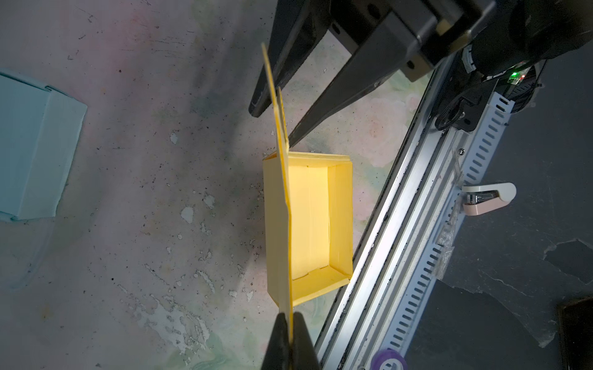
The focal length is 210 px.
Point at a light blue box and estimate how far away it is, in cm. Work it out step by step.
Location: (42, 116)
Endpoints: (43, 84), (43, 217)
Apparent size = 217 - 84 = 133 px
Real size ≈ 15.3 cm
Depth = focal length * real size / apparent size = 210 * 15.3 / 133 = 24.2 cm
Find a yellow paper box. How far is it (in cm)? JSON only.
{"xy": [307, 180], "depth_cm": 27.0}
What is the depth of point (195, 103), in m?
0.29
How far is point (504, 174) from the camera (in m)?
0.33
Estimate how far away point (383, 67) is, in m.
0.10
